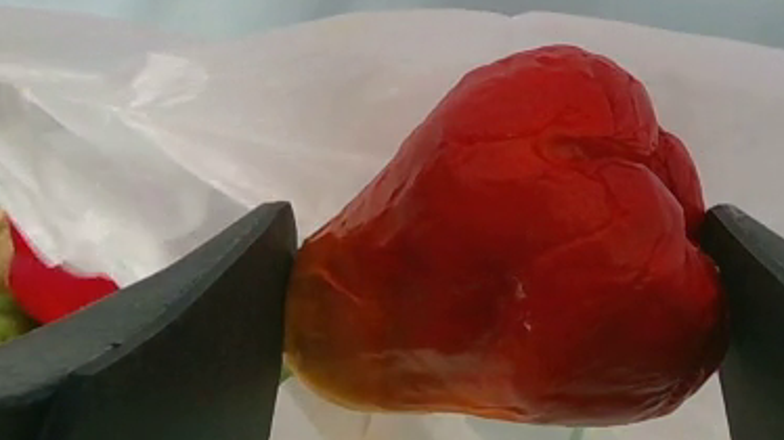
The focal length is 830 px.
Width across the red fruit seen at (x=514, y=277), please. Approximately 6.1cm.
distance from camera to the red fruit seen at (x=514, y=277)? Approximately 11.8cm.
